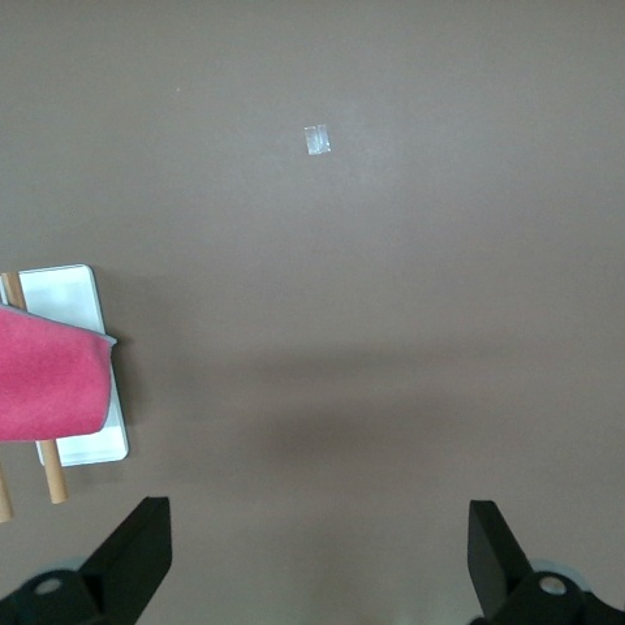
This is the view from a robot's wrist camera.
Approach-axis distance from fingertips to the pink cloth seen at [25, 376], please. A rough figure will do.
32 centimeters.
The pink cloth is on the left or the right of the end effector?
Left.
